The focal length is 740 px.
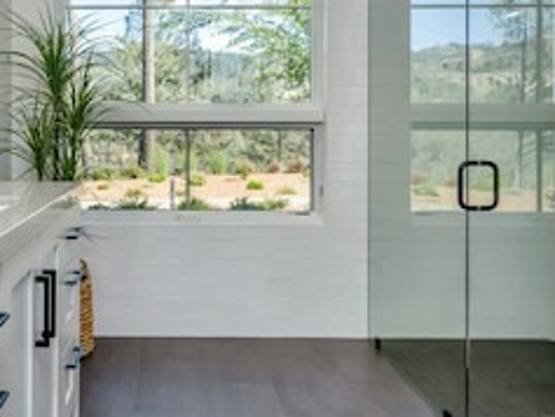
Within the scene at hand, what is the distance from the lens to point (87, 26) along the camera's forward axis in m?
3.78

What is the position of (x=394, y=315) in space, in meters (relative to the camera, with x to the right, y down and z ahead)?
(0.53, 0.49, 3.70)

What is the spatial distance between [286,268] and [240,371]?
71cm

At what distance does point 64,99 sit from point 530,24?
2.18 metres

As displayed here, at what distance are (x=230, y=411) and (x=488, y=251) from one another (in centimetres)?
115

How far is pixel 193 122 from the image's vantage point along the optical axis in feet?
12.8

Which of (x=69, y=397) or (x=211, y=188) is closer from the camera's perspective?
(x=69, y=397)

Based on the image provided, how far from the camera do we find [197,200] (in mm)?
3985

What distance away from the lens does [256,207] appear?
13.3 ft

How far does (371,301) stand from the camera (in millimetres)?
4034

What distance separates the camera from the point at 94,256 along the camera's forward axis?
3.87 meters

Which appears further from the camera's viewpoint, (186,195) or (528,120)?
(186,195)

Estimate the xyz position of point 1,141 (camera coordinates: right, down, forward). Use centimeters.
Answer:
(-138, -33, 349)

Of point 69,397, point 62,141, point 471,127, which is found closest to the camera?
point 69,397

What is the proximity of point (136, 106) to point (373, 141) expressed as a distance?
1245 mm

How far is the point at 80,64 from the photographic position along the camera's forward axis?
3.78m

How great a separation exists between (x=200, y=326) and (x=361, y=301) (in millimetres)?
867

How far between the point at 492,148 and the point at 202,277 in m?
1.82

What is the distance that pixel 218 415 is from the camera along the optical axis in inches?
116

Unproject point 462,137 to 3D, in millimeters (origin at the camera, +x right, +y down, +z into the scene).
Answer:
(667, -277, 2864)

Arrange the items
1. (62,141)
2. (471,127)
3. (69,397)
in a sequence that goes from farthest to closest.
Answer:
(62,141) > (471,127) > (69,397)

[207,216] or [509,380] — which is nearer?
[509,380]

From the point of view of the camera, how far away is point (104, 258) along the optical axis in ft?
12.7
